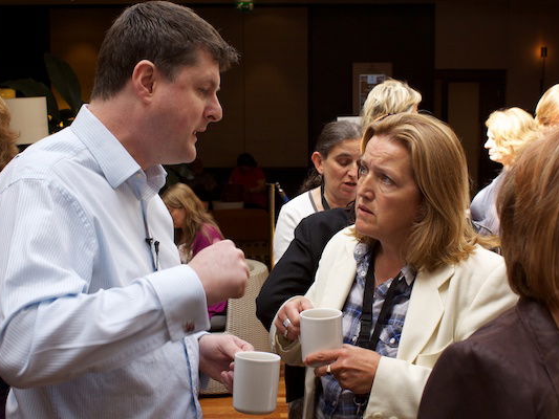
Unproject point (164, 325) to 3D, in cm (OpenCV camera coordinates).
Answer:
(-19, 20, 129)

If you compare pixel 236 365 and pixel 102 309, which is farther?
pixel 236 365

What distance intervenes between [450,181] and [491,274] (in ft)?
0.89

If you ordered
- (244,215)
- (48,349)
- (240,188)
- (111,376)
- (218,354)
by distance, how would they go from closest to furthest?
(48,349), (111,376), (218,354), (244,215), (240,188)

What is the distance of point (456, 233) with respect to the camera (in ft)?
6.47

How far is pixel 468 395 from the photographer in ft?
3.63

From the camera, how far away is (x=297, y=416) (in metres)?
2.25

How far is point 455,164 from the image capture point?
199cm

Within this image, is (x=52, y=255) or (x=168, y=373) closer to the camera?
(x=52, y=255)

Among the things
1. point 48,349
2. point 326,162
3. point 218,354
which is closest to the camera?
point 48,349

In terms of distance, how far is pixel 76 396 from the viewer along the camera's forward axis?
1422 mm

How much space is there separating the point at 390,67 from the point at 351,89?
751mm

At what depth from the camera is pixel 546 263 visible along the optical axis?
1094mm

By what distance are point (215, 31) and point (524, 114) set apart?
10.6 feet

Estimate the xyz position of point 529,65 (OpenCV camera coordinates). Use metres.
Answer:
(4.58, -2.65, 14.10)

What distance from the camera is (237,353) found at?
1.59 metres

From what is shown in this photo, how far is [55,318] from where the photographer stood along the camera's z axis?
121 centimetres

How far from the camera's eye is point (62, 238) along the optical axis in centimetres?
131

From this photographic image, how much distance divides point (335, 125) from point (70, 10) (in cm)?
1038

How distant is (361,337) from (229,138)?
38.0ft

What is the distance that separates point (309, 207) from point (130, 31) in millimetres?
1944

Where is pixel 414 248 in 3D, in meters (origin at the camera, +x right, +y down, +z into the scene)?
(0.34, 0.10, 1.93)

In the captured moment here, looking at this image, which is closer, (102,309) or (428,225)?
(102,309)
